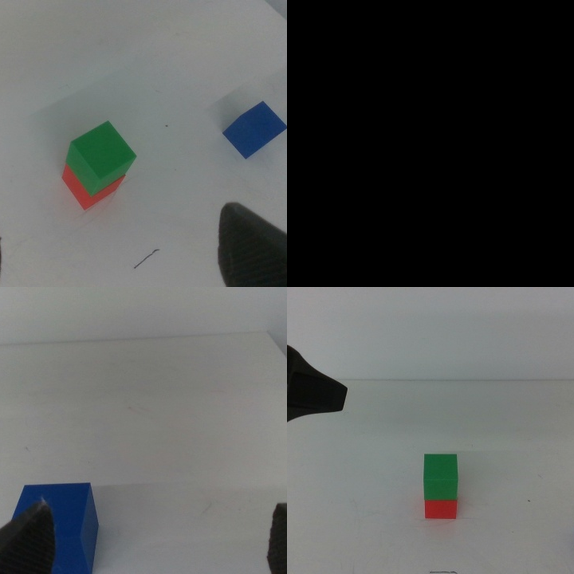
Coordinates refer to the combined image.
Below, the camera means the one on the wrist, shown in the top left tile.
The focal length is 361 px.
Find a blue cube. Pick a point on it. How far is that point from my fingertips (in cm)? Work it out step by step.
Where the fingertips would meet: pixel (111, 237), depth ≈ 11.9 cm
Blue cube: pixel (254, 130), depth ≈ 48.8 cm
Forward = object depth − fingertip depth = 48.8 − 11.9 = 36.9 cm
Right of the fingertips ≈ 20.4 cm
Down from the fingertips ≈ -4.9 cm
Total distance = √(forward² + right² + down²) = √(36.9² + 20.4² + (-4.9)²) = 42.4 cm
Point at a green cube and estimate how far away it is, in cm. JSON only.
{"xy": [101, 154], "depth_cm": 35.5}
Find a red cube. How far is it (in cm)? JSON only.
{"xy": [83, 189], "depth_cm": 40.6}
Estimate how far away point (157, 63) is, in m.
0.600
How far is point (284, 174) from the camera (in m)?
0.522
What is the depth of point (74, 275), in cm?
41.0
